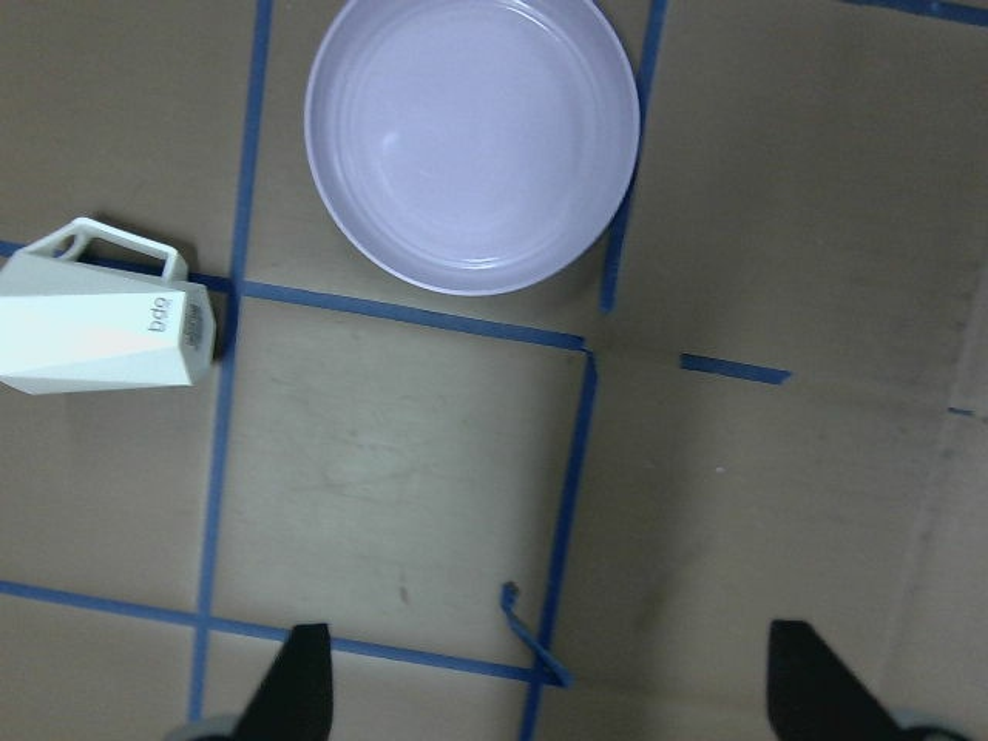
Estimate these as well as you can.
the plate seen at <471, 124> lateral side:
left
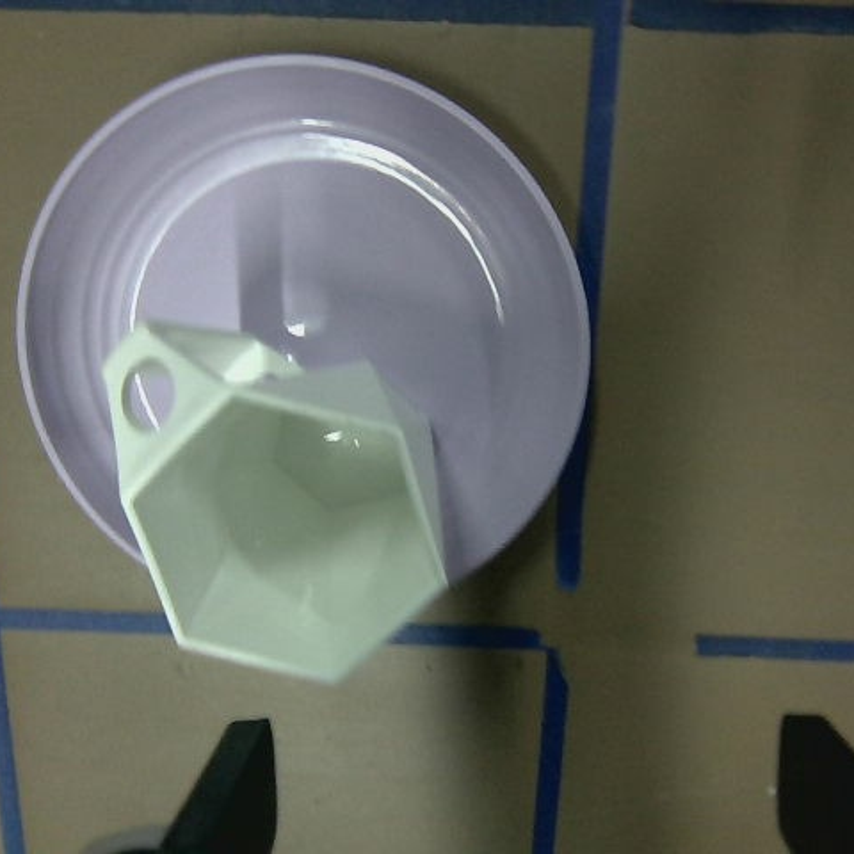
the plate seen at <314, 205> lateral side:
left
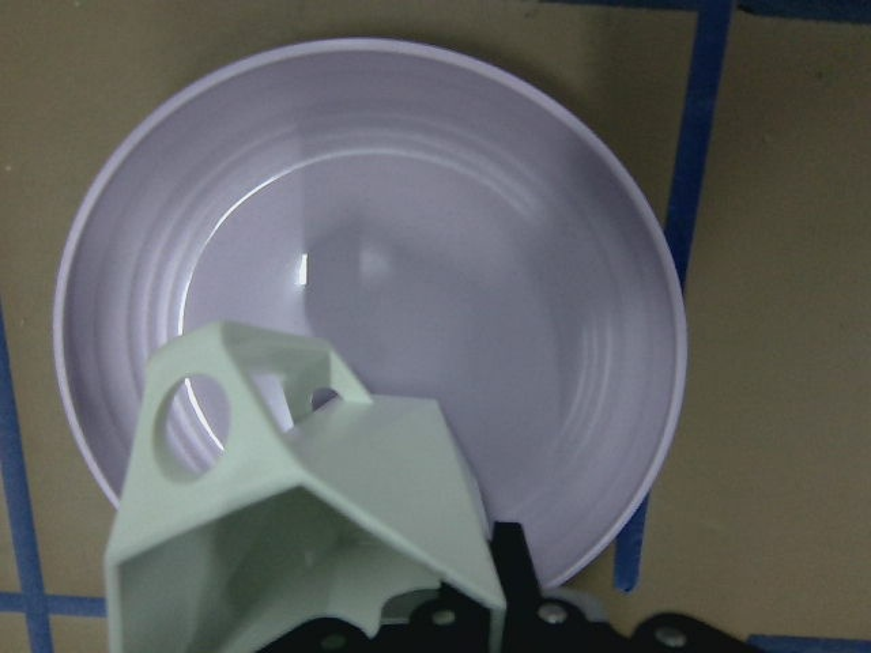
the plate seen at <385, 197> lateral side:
left
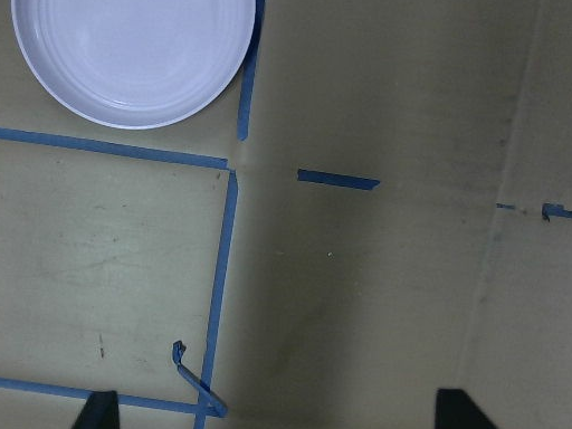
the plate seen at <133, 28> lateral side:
left
